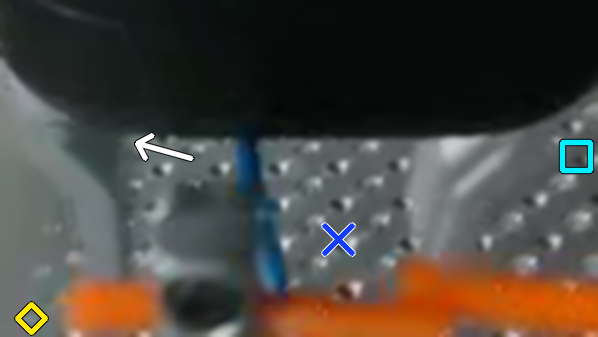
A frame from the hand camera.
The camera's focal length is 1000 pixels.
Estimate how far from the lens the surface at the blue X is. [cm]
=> 31.2
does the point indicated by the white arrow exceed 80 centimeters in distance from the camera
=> No.
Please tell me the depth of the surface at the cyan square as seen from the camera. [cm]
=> 34.5
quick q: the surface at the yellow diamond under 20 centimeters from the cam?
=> No.
